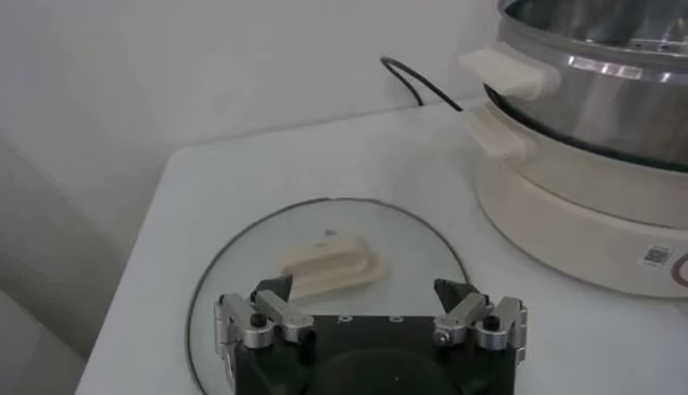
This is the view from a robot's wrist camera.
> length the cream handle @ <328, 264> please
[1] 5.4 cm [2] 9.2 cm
[2]
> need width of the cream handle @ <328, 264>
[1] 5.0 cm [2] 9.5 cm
[1]
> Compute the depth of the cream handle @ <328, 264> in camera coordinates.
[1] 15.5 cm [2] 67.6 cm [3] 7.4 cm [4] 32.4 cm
[4]
